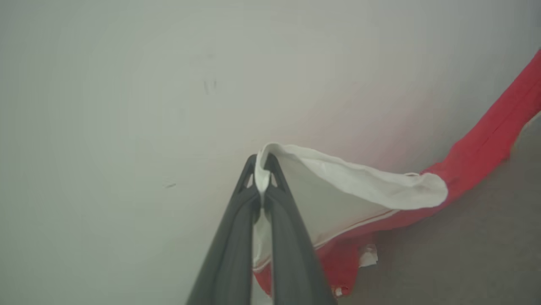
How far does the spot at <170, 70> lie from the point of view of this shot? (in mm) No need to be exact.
277 millimetres

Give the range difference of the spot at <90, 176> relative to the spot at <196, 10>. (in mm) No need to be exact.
63 millimetres

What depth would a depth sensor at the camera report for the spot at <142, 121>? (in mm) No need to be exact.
292 millimetres

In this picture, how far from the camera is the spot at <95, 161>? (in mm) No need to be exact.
288 millimetres

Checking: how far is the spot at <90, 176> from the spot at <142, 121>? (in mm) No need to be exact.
111 millimetres

